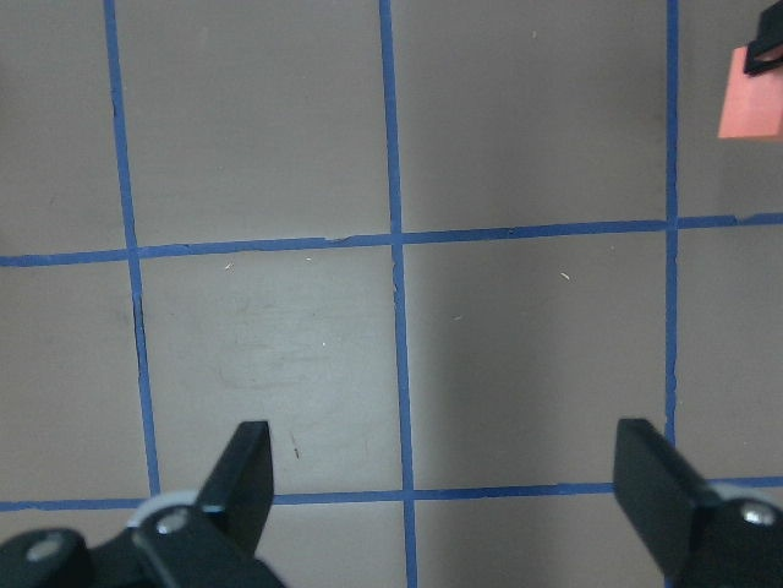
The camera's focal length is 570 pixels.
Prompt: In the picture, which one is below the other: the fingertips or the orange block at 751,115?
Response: the fingertips

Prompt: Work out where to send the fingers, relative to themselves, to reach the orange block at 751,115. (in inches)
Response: right by 8 / up by 4 / forward by 9

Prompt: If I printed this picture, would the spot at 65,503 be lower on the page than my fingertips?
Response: yes

